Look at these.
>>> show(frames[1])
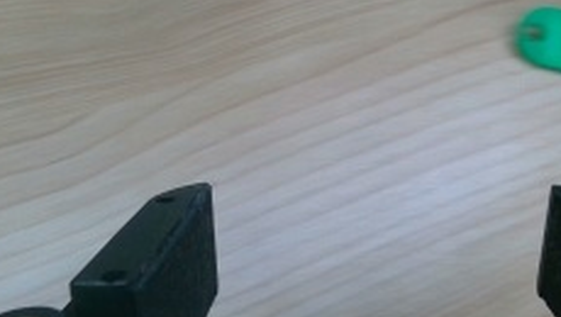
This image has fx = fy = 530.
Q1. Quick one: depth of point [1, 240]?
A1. 13.4cm.

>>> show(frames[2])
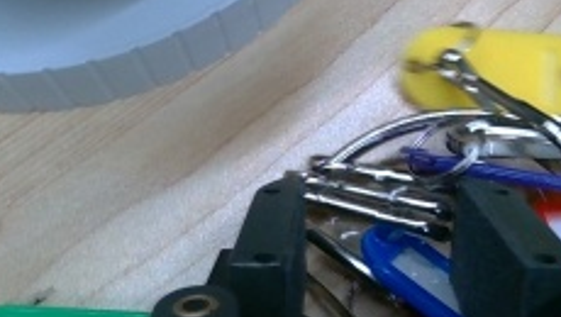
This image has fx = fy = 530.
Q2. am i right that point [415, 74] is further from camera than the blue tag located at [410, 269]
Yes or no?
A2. Yes.

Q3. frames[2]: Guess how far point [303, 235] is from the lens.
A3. 8.8cm.

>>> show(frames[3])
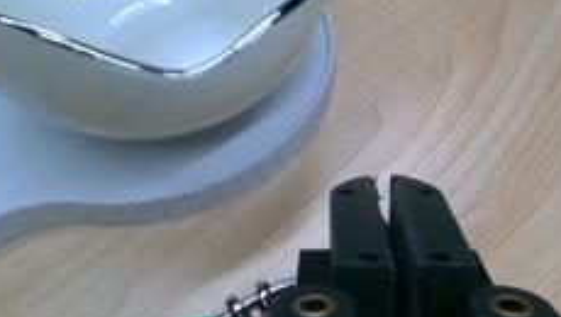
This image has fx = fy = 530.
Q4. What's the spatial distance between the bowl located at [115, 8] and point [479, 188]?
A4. 17.6cm.

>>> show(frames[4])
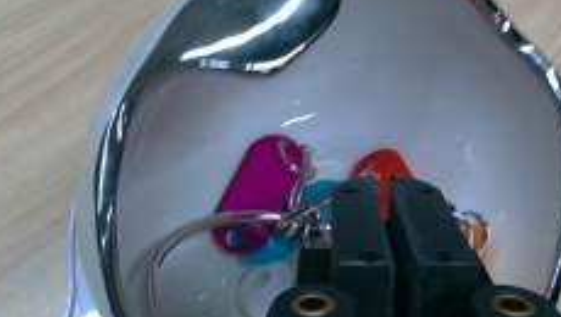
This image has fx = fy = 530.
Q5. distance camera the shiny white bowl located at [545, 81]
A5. 14.2cm.

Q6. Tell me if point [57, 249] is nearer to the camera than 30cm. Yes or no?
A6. Yes.

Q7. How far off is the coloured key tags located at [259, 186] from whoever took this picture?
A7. 18.7cm.

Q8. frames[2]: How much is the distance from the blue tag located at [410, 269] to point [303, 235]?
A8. 3.2cm.

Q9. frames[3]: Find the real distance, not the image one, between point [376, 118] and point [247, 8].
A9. 7.6cm.

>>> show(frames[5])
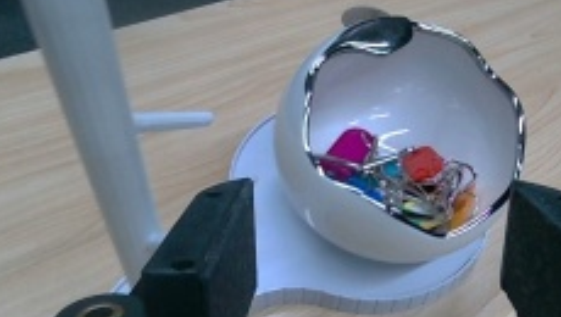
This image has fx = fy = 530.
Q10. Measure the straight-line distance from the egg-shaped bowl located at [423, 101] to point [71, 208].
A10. 22.5cm.

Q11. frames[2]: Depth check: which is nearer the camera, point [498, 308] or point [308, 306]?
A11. Point [498, 308].

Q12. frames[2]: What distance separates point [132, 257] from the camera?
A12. 12.0cm.

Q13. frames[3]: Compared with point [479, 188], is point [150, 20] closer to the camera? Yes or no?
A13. No.

